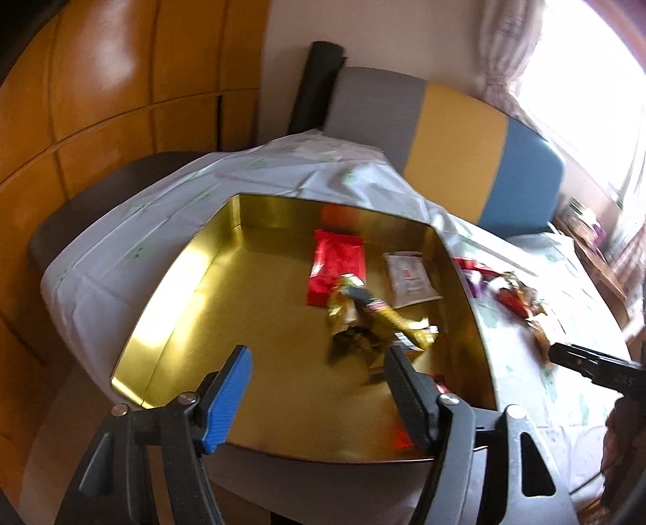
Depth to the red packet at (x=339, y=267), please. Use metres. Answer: about 0.268 metres
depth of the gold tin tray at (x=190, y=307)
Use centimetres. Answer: about 22.3 centimetres
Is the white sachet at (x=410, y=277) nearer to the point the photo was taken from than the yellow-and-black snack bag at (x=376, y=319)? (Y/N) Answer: N
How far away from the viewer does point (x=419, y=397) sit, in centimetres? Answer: about 7.2 centimetres
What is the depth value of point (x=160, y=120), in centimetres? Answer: about 61.5 centimetres
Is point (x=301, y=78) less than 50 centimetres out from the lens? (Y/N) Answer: N
